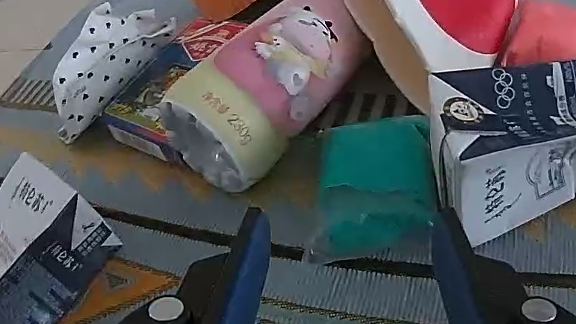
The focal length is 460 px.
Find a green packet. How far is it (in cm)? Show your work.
Pixel: (375, 184)
Endpoints: (359, 122), (374, 256)
Size in pixels = √((374 − 359)² + (256 − 122)²) = 135 px
True size ≈ 4.9 cm
Depth = focal length × true size / size in pixels = 460 × 4.9 / 135 = 16.7 cm
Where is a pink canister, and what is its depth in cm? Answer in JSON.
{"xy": [267, 83], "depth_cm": 16.9}
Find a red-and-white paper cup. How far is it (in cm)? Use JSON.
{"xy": [431, 1], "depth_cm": 19.4}
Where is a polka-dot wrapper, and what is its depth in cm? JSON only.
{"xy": [102, 60], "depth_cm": 19.8}
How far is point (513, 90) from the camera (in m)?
0.135
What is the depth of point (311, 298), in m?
0.148
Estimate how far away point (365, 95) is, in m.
0.218
